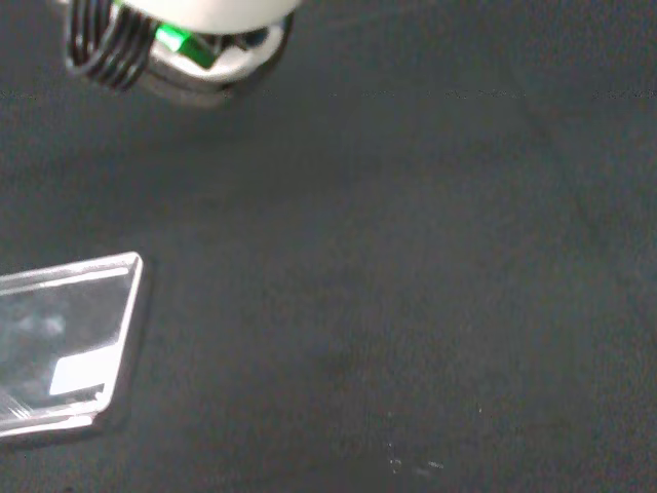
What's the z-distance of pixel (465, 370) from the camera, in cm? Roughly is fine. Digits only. 26
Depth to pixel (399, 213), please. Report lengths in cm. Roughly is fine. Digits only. 34
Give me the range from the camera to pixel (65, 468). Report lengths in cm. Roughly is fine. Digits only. 27
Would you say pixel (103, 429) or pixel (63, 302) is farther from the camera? pixel (63, 302)
